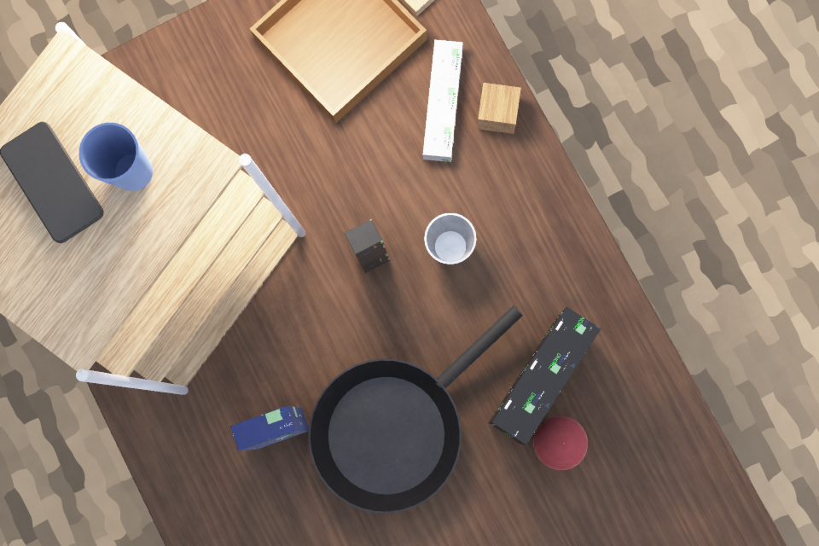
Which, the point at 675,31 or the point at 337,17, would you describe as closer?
the point at 337,17

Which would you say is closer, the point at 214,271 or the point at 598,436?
the point at 214,271

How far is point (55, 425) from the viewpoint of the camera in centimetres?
264.0

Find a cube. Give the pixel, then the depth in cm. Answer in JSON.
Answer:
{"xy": [498, 107], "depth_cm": 185.8}

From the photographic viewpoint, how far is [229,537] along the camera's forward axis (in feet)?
6.046

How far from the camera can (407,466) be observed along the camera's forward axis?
1.844 metres

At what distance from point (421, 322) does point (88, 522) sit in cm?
114.7

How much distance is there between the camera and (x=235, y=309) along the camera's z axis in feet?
6.173

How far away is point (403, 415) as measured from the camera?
73.03 inches

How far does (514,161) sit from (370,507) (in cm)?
60.4

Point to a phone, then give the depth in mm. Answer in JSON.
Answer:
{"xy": [51, 182], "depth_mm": 1386}

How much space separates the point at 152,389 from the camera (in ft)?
5.462

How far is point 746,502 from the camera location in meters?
1.821

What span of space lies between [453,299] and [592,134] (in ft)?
3.120

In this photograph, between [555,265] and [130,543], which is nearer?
[555,265]

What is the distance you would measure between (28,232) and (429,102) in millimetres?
738

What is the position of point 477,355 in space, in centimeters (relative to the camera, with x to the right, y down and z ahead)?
(10.6, 12.9, 181.2)

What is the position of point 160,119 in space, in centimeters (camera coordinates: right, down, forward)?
(-30.0, -18.6, 140.0)

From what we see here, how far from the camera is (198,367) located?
187.1cm
